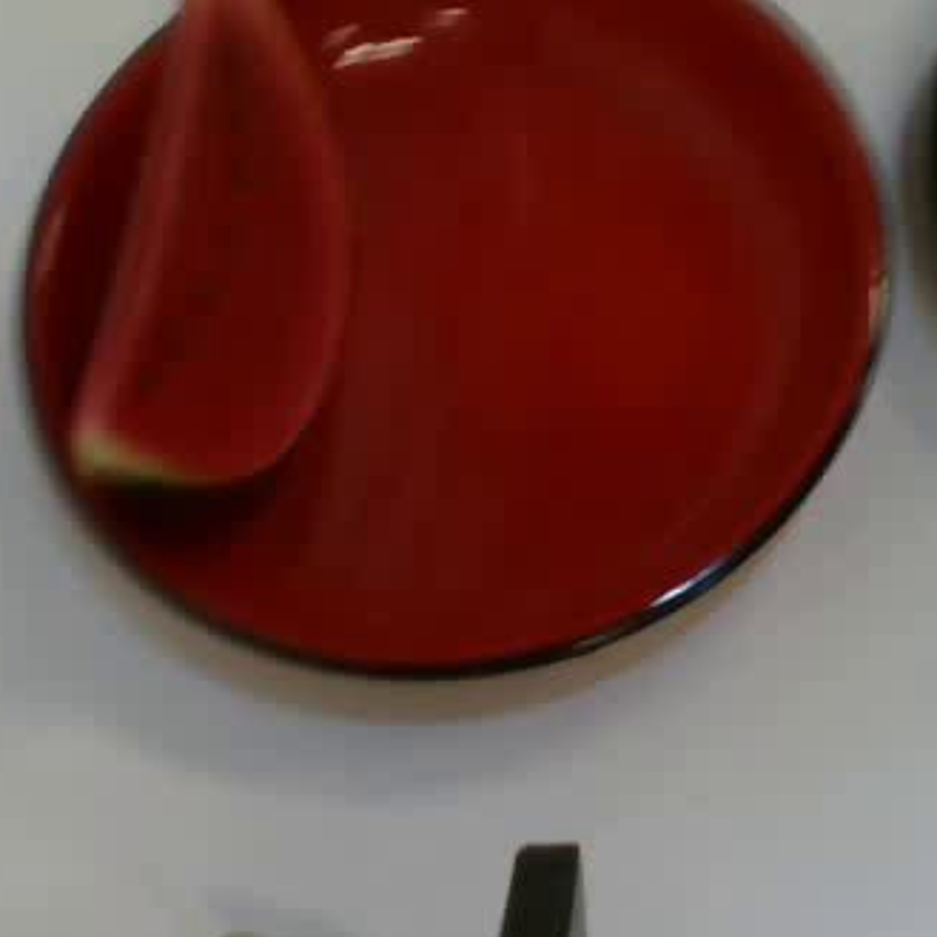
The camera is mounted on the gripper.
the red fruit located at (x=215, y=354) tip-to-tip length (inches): 5
